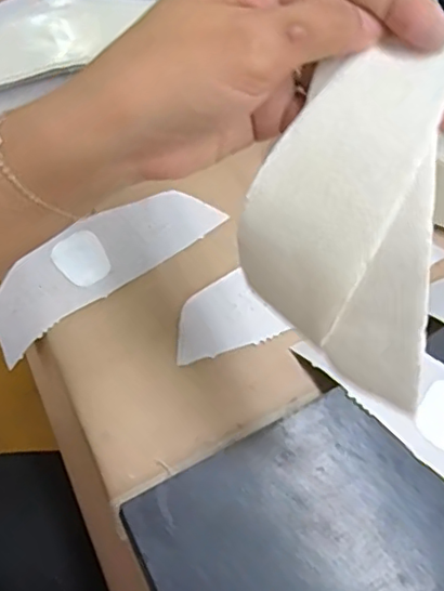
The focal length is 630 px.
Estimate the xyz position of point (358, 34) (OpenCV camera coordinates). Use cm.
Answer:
(4.8, -9.2, 21.9)

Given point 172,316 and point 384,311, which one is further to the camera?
point 172,316

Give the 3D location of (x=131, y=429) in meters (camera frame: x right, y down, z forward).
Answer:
(-0.057, 0.083, 0.394)

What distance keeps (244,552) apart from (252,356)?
119mm

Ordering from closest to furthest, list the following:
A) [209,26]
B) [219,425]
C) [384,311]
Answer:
[209,26], [384,311], [219,425]

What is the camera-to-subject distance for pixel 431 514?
0.370 metres

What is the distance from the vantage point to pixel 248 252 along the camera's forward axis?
0.843 ft

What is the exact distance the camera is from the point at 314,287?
25.0cm

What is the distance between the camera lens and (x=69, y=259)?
0.419m

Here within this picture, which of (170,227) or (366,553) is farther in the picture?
(170,227)

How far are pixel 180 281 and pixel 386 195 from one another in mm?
221

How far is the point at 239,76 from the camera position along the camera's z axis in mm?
204

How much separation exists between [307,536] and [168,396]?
116mm

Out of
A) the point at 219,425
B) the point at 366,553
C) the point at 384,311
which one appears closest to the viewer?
the point at 384,311

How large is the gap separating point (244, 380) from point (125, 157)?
217 millimetres

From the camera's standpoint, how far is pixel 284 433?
380 mm

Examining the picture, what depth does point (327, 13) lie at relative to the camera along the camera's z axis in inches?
8.16

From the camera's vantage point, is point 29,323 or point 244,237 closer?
point 244,237

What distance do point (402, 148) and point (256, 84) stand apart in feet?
0.186

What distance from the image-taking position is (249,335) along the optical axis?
0.419 m

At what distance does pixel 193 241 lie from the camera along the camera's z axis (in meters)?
0.437

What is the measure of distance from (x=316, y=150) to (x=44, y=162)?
0.329 feet

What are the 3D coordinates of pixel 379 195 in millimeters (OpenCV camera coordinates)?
(56, -36, 225)
